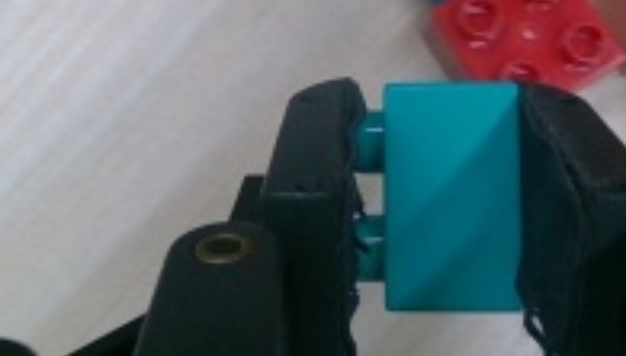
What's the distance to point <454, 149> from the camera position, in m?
0.10
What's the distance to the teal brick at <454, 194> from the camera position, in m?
0.09
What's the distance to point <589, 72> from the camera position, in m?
0.14
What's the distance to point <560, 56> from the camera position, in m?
0.14
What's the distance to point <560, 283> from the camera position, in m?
0.08
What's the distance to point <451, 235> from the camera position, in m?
0.09
